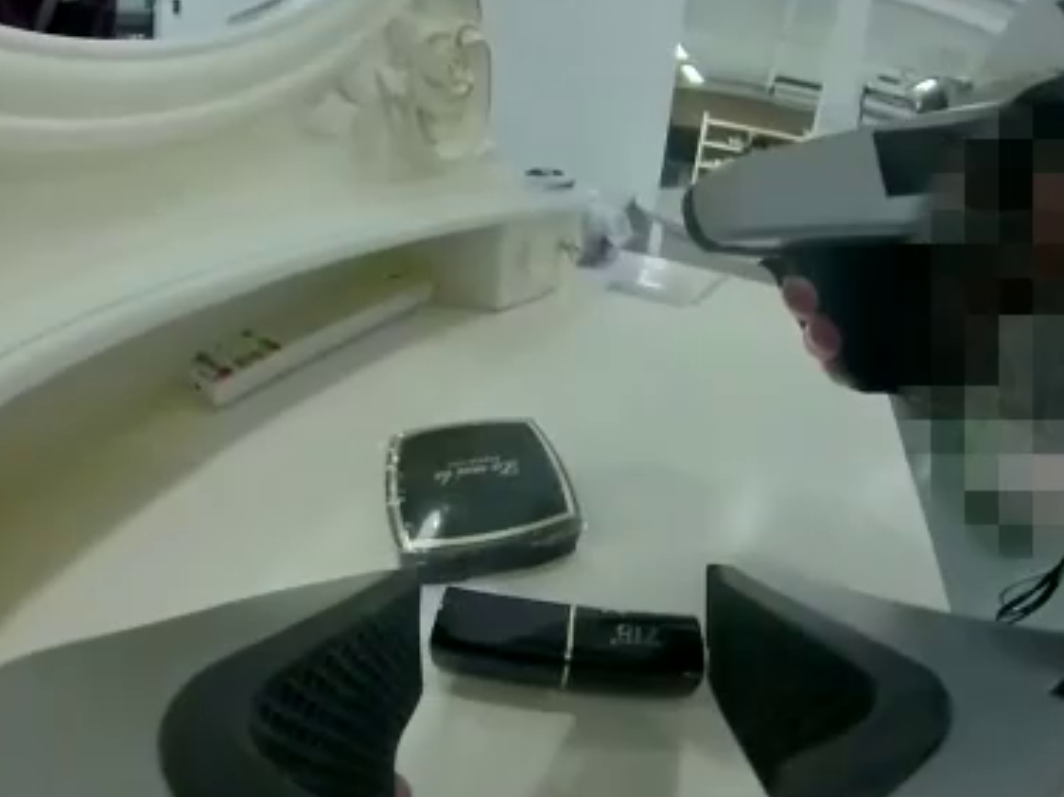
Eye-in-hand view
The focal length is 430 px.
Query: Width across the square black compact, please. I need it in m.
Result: About 0.07 m
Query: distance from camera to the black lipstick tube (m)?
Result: About 0.10 m
